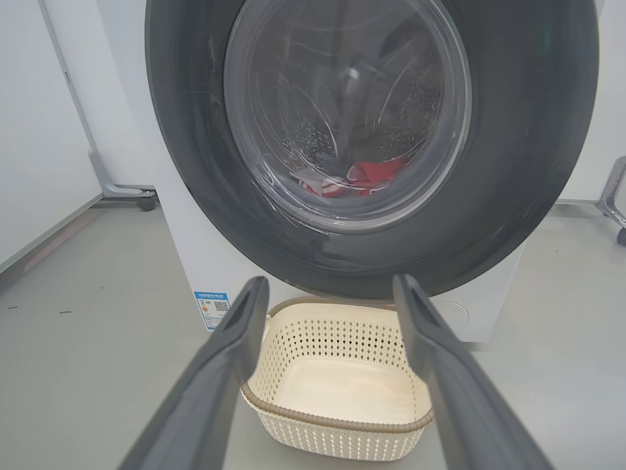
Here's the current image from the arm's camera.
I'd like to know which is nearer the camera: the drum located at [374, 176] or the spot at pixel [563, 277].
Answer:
The drum located at [374, 176]
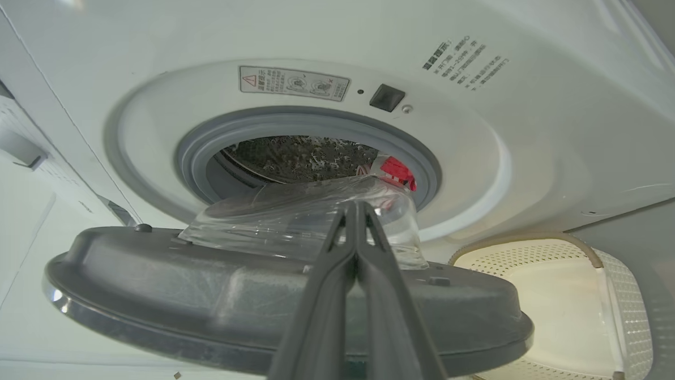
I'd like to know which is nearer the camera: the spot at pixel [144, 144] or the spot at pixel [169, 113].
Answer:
The spot at pixel [169, 113]
